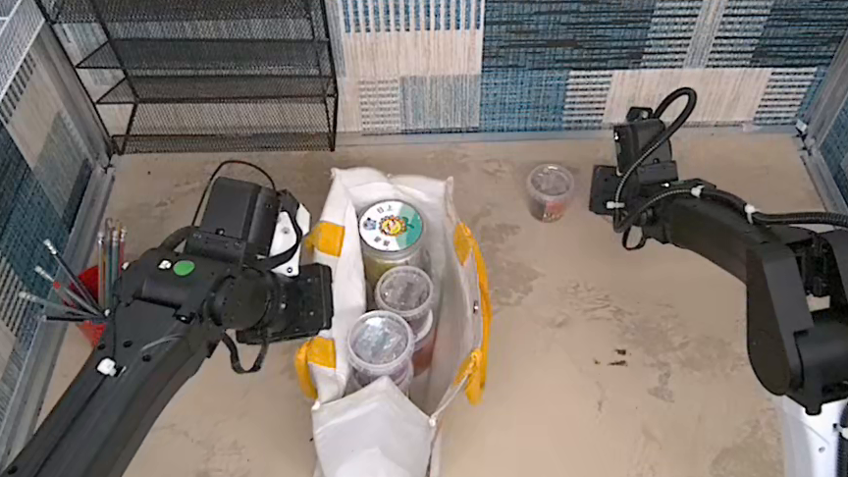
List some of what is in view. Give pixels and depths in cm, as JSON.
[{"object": "clear plastic seed jar", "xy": [551, 185], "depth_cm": 111.1}, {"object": "black wire mesh shelf", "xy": [181, 40], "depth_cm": 112.2}]
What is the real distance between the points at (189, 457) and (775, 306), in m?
0.69
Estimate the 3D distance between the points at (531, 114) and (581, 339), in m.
0.42
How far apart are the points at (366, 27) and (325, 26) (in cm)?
7.3
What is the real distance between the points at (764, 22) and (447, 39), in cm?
47.5
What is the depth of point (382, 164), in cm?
125.2
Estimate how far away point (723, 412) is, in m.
0.93
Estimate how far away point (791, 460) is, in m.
0.65
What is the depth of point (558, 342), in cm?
99.7
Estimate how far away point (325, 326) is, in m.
0.70
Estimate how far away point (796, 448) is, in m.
0.64
